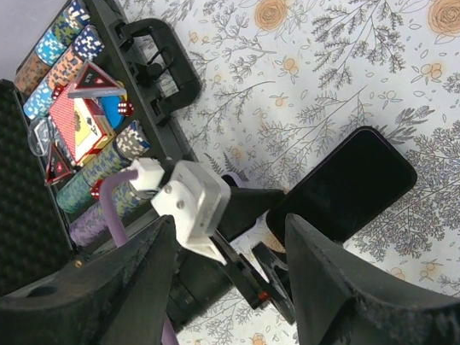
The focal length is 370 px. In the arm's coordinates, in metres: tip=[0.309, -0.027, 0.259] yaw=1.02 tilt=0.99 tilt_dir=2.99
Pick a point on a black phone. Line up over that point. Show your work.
Black phone: at (362, 177)
Where the gripper would land: (362, 195)
Offset right in the picture ~ 0.001 m
Offset up in the picture ~ 0.018 m
Picture right, in the arm's axes = (cos(yaw), sin(yaw)) = (cos(1.02), sin(1.02)) = (0.523, 0.852)
Picture up, in the arm's axes = (-sin(yaw), cos(yaw)) = (-0.852, 0.523)
Move = offset right * picture right + offset up * picture up = 0.001 * (0.523, 0.852) + 0.018 * (-0.852, 0.523) = (-0.015, 0.010) m
New position = tip + move = (0.309, -0.027) + (-0.015, 0.010) = (0.294, -0.017) m
Length of the move = sqrt((-0.015)**2 + 0.010**2) = 0.018 m
Lined up already (within 0.02 m)? 0.018 < 0.02, so yes
